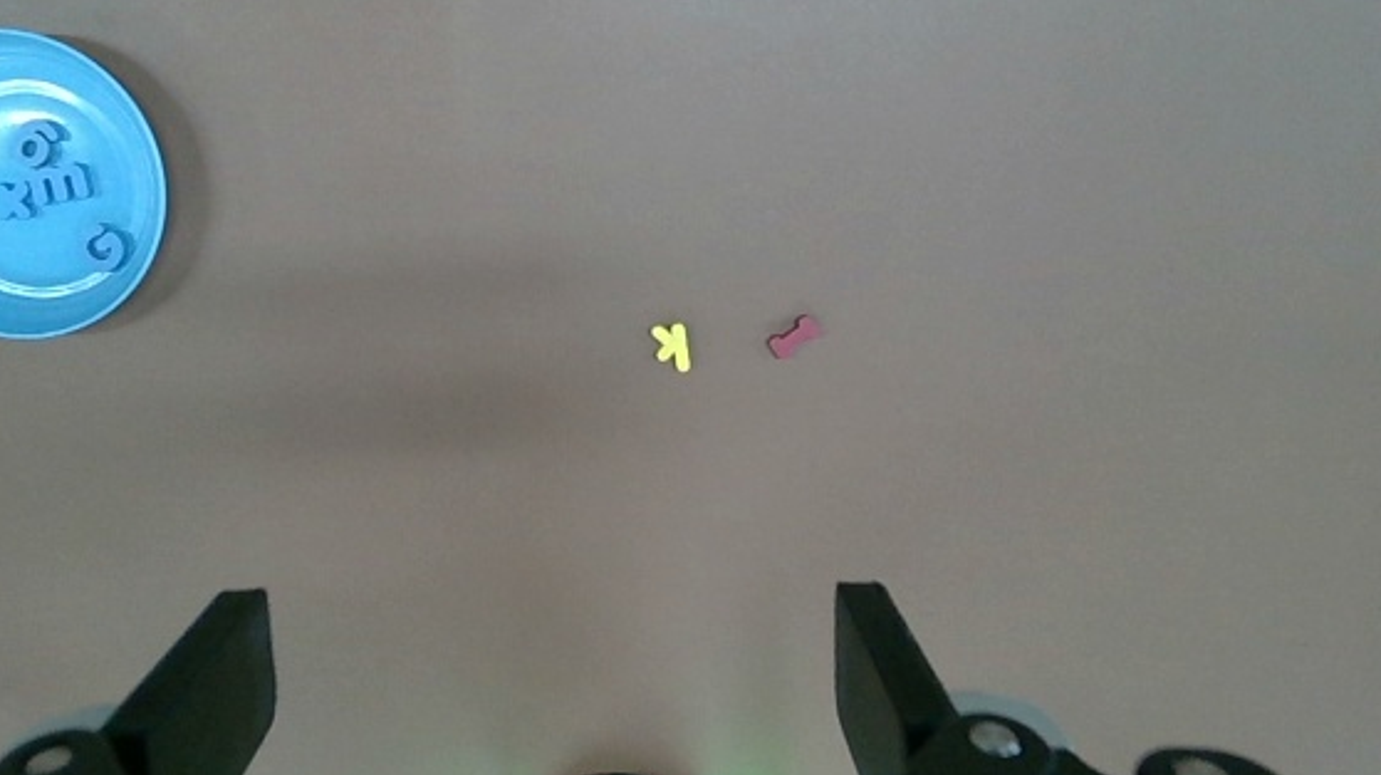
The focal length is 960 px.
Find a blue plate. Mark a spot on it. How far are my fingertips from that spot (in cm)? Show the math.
Where the fingertips would meet: pixel (553, 603), depth ≈ 16.4 cm
Blue plate: pixel (8, 174), depth ≈ 62.0 cm
Ahead = object depth − fingertip depth = 62.0 − 16.4 = 45.6 cm
Right of the fingertips ≈ -38.6 cm
Down from the fingertips ≈ -11.2 cm
Straight-line distance = √(ahead² + right² + down²) = √(45.6² + (-38.6)² + (-11.2)²) = 60.8 cm
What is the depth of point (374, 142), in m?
0.627
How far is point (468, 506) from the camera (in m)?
0.671
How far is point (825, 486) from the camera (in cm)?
66.8
